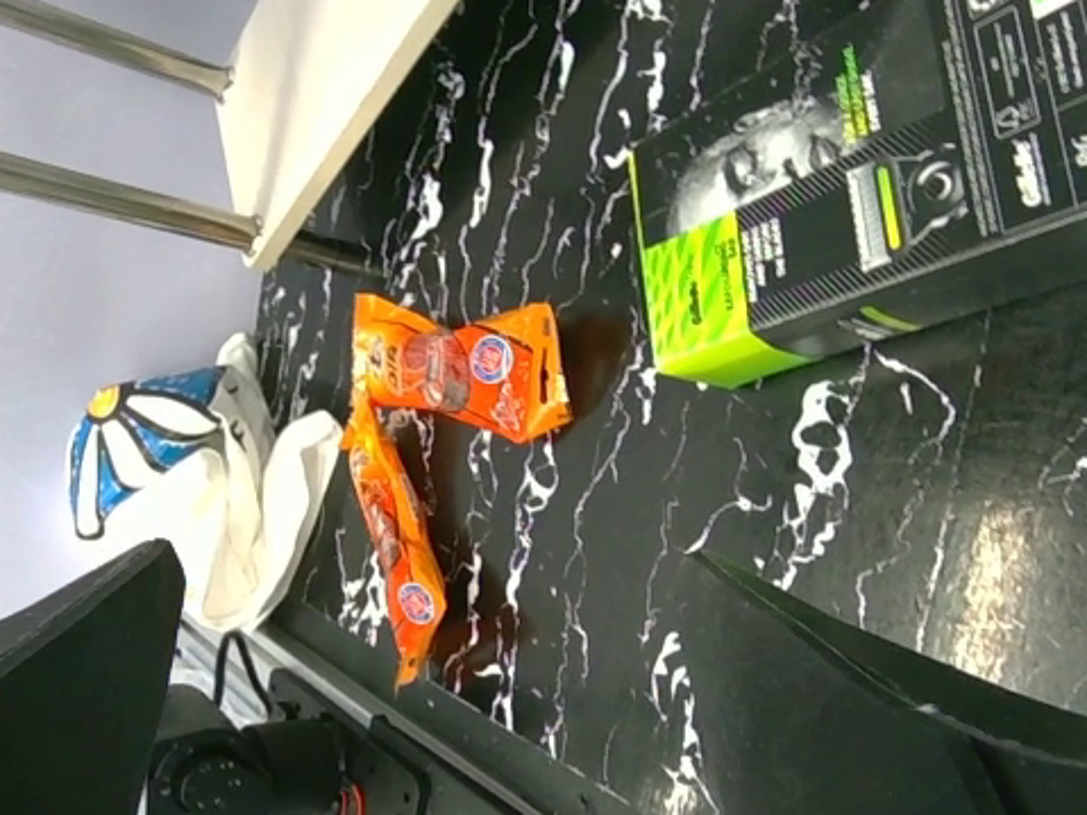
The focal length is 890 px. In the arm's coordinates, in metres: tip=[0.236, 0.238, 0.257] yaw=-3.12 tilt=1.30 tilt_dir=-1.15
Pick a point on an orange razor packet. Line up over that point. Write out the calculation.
Orange razor packet: pixel (489, 373)
Spot straight below the gripper: (1027, 609)
Offset right in the picture ≈ -0.226 m
Offset up in the picture ≈ 0.135 m
Picture right, in the arm's axes = (cos(yaw), sin(yaw)) = (cos(-3.12), sin(-3.12)) = (-1.000, -0.022)
Picture up, in the arm's axes = (-sin(yaw), cos(yaw)) = (0.022, -1.000)
Move = offset right × picture right + offset up × picture up = -0.226 × (-1.000, -0.022) + 0.135 × (0.022, -1.000) = (0.229, -0.130) m
Target = tip + move = (0.236, 0.238) + (0.229, -0.130) = (0.465, 0.108) m
Length of the move = √(0.229² + (-0.130)²) = 0.263 m
Lined up before the move (within 0.02 m)? 0.263 ≥ 0.02, so no
